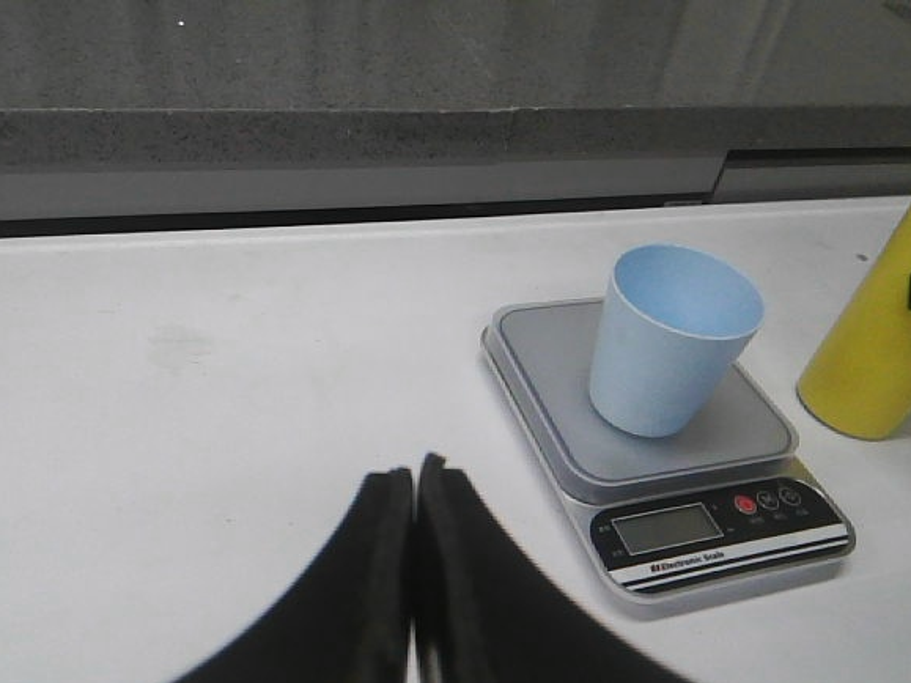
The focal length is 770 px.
How long is the cup located at (680, 315) please?

~10.1 cm

